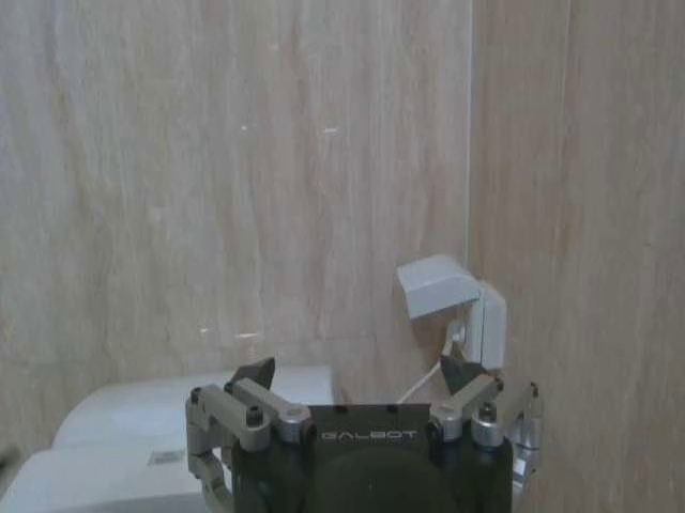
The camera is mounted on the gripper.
Pixel (553, 150) — depth in cm? Digits only.
38.7
Pixel (439, 299) — depth in cm? Digits only.
50.9
Pixel (13, 284) — depth in cm? Digits only.
59.6
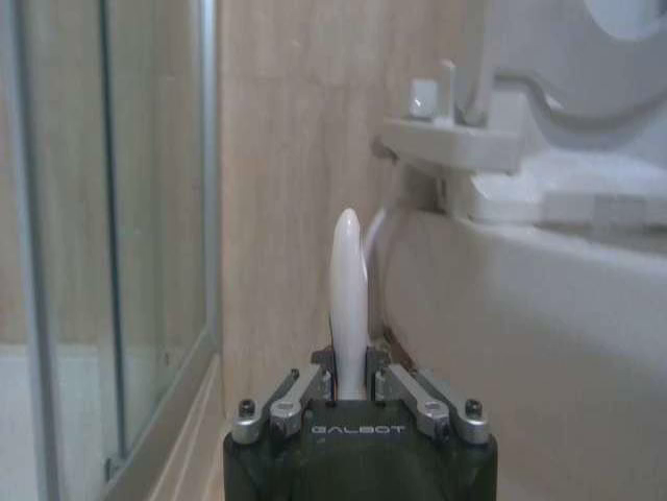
Pixel (21, 44) — depth in cm? Digits only.
25.8
Pixel (538, 476) — depth in cm? Digits only.
31.0
Pixel (637, 229) — depth in cm? Digits only.
44.0
